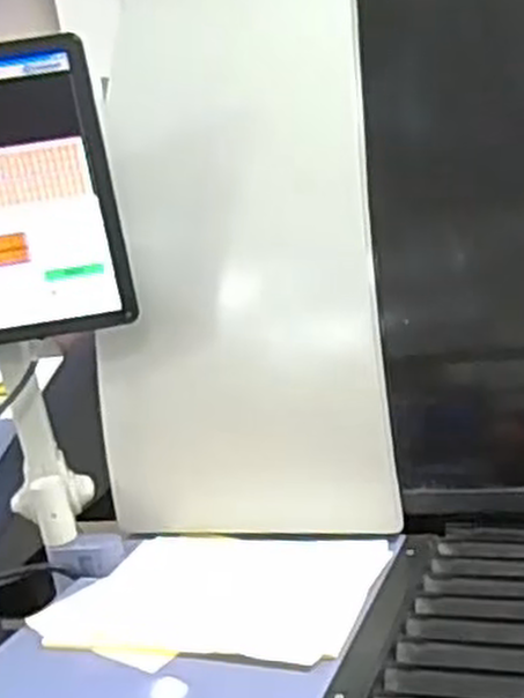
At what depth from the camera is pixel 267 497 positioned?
41.87 inches

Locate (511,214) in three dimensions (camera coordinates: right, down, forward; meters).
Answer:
(0.531, -0.285, 1.886)

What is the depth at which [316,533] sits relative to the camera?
1047 millimetres

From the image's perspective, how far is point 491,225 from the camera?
1.913 meters

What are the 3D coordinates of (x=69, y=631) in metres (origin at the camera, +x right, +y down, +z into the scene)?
(-0.192, 0.286, 0.911)

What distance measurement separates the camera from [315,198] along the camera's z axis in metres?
1.042

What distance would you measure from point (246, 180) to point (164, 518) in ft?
1.366

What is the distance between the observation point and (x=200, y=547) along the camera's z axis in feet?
3.498

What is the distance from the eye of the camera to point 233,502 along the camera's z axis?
42.30 inches

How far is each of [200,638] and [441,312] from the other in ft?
4.142

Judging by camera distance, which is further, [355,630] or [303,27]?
[303,27]

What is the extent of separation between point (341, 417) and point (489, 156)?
3.395 ft

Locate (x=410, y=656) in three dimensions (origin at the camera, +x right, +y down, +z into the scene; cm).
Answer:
(13.4, 28.0, 79.1)

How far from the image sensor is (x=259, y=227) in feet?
3.494

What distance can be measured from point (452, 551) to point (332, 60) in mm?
588

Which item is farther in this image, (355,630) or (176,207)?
(176,207)

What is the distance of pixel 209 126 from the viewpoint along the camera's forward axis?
1.087m

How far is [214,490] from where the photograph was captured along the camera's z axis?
1.081 meters

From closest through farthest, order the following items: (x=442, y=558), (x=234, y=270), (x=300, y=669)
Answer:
(x=300, y=669) → (x=442, y=558) → (x=234, y=270)

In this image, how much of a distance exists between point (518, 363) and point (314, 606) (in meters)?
1.171

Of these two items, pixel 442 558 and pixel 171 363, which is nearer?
pixel 442 558

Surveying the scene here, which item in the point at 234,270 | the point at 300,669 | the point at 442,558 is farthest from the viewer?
the point at 234,270

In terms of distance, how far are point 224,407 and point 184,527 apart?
15.6 cm
